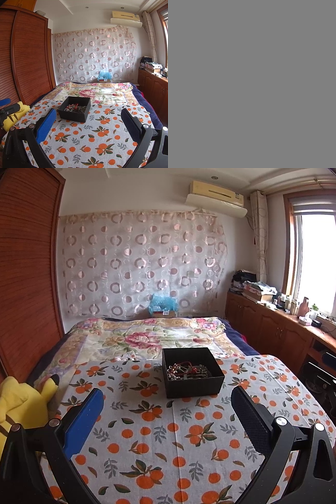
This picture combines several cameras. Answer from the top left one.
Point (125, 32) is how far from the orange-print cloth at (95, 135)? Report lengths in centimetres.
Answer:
230 cm
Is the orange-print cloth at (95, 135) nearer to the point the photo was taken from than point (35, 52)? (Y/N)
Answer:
Y
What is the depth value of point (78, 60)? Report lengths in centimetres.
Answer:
212 cm
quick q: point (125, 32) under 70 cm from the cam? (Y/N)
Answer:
N
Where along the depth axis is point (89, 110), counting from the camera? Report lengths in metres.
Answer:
0.39 m
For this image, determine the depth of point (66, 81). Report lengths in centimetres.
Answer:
241 cm
